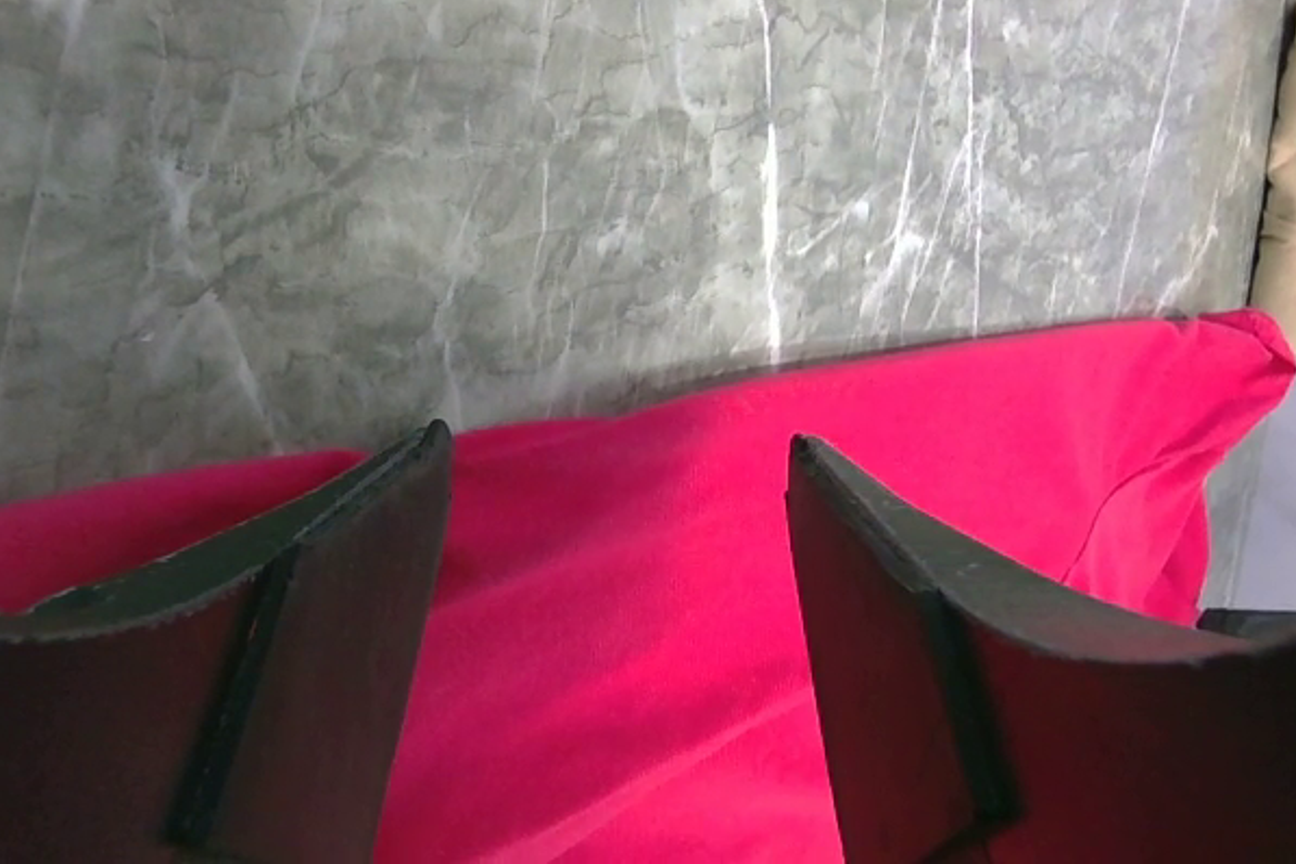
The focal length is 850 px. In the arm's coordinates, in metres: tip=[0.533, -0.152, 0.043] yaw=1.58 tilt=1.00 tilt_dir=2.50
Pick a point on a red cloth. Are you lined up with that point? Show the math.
Red cloth: pixel (611, 702)
Where the gripper would land if lowered vertically: (534, 424)
Offset right in the image: about 0.018 m
Offset up in the image: about -0.066 m
Image right, in the arm's axes = (cos(yaw), sin(yaw)) = (cos(1.58), sin(1.58)) = (-0.009, 1.000)
Image up, in the arm's axes = (-sin(yaw), cos(yaw)) = (-1.000, -0.009)
Move = offset right * image right + offset up * image up = 0.018 * (-0.009, 1.000) + (-0.066) * (-1.000, -0.009) = (0.066, 0.019) m
New position = tip + move = (0.533, -0.152) + (0.066, 0.019) = (0.599, -0.133) m
Distance to move = sqrt(0.066^2 + 0.019^2) = 0.069 m
Lined up (within 0.02 m)? 0.069 >= 0.02, so no
